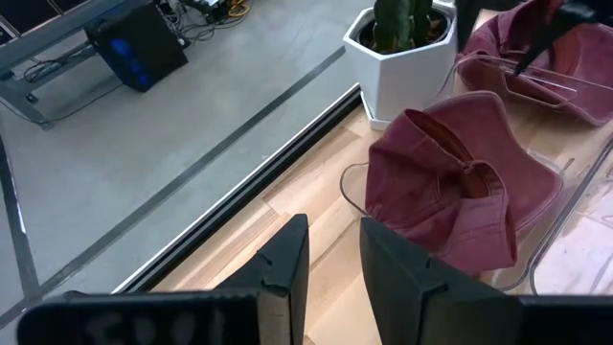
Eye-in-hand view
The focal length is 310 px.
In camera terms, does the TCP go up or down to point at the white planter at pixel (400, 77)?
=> Up
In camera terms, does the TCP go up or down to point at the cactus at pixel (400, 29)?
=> Up
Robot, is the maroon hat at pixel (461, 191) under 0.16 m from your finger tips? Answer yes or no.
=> No
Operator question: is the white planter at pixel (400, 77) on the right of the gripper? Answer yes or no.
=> Yes
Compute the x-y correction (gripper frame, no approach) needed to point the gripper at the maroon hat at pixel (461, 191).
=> Right 0.142 m, then down 0.065 m
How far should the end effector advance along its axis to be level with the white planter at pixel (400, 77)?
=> 0.296 m
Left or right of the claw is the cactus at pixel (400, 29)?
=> Right
